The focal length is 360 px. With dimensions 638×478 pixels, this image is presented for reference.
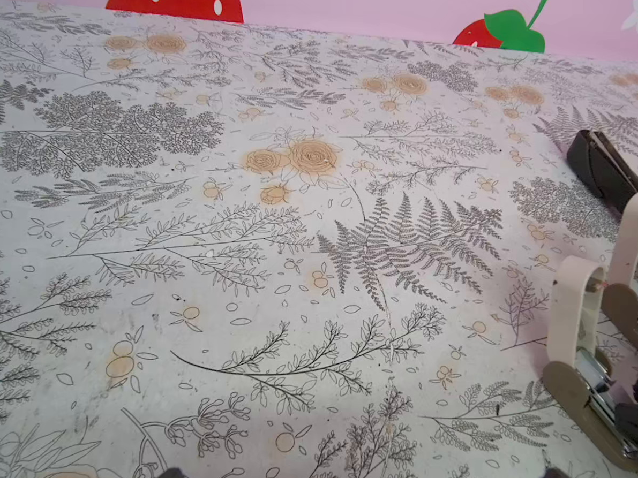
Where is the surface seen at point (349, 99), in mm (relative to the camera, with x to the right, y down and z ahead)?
(34, -131, 383)

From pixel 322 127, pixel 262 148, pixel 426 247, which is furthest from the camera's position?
pixel 322 127

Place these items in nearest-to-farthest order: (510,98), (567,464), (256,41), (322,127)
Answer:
(567,464) → (322,127) → (510,98) → (256,41)

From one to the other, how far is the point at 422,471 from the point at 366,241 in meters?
0.144

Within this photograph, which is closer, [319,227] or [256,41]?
[319,227]

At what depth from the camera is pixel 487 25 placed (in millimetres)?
518

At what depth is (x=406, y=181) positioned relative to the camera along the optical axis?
30.6cm

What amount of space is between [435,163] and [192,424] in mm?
268

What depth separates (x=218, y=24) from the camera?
0.466 m

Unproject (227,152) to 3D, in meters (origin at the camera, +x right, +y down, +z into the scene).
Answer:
(-0.072, -0.064, 0.316)

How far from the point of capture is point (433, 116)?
37.6 cm

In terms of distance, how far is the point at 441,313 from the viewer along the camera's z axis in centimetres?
22.2

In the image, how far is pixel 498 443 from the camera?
0.562ft

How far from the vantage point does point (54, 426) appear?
0.584ft

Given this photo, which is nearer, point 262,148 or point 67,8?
point 262,148

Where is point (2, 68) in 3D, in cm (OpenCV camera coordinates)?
(-27.1, -13.6, 37.2)

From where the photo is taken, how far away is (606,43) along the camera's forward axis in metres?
0.536

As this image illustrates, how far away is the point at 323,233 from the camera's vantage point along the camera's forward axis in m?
0.263

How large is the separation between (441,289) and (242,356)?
132mm

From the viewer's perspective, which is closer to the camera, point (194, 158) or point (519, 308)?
point (519, 308)

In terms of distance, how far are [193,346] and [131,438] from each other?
1.91 inches

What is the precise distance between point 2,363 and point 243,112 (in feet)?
0.805

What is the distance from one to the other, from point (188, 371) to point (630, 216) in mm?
275
